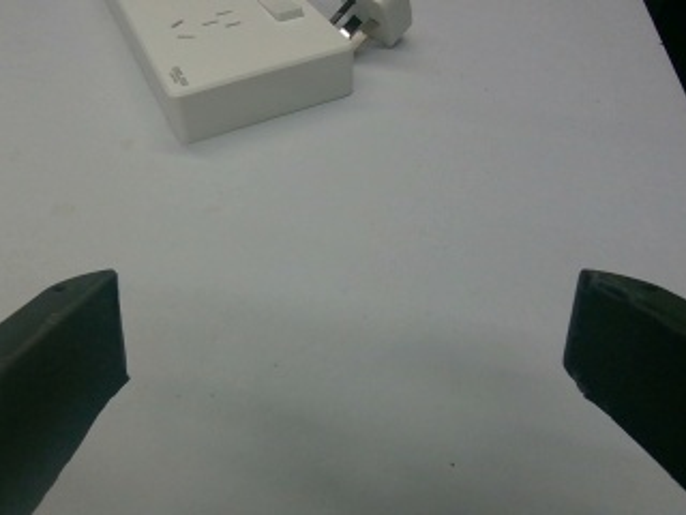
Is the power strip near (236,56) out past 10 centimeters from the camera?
Yes

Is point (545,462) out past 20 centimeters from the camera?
No

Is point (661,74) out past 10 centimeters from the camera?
Yes

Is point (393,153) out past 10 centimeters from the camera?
Yes

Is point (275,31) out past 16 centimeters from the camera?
Yes

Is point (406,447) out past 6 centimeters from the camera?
Yes

